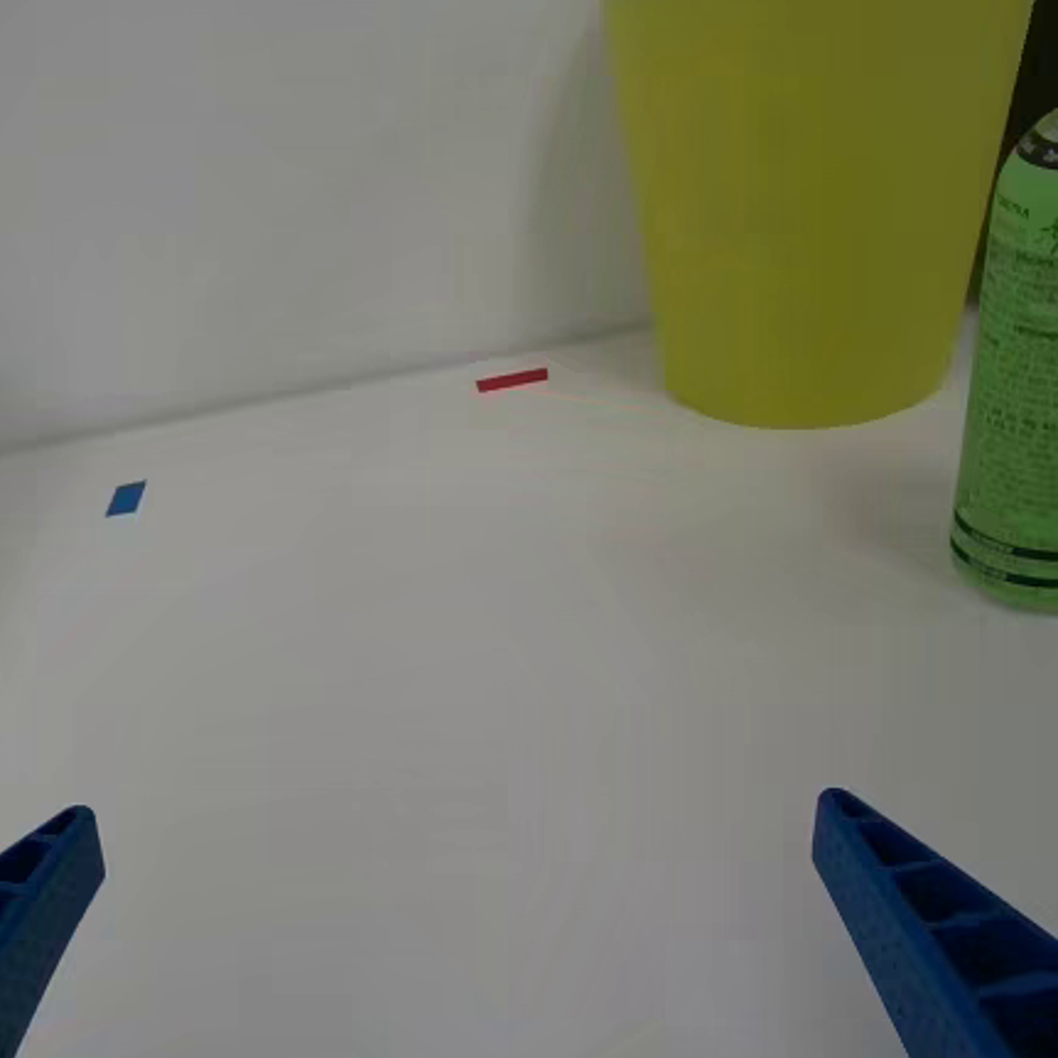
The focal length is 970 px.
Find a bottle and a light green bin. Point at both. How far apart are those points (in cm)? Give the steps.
Bottle: pixel (1015, 376), depth ~ 32.1 cm
Light green bin: pixel (826, 168), depth ~ 41.7 cm
Gap in the image plane ~ 11.2 cm
Depth gap = 41.7 - 32.1 = 9.6 cm
Distance = sqrt(gap in the image plane**2 + depth gap**2) = sqrt(11.2**2 + 9.6**2) = 14.8 cm
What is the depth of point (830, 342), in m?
0.469
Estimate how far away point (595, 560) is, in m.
0.434
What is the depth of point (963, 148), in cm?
42.4
